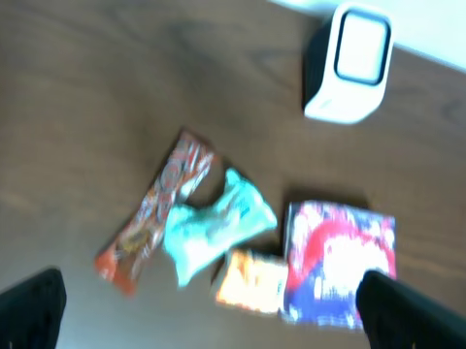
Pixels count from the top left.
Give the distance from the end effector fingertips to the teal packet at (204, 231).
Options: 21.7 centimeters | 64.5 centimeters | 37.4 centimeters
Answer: 21.7 centimeters
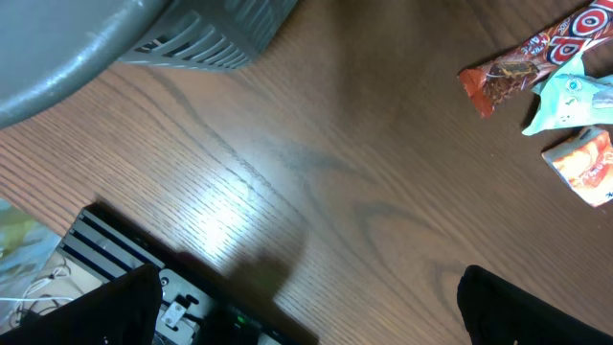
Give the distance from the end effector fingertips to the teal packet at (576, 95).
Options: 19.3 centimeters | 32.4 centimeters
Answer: 32.4 centimeters
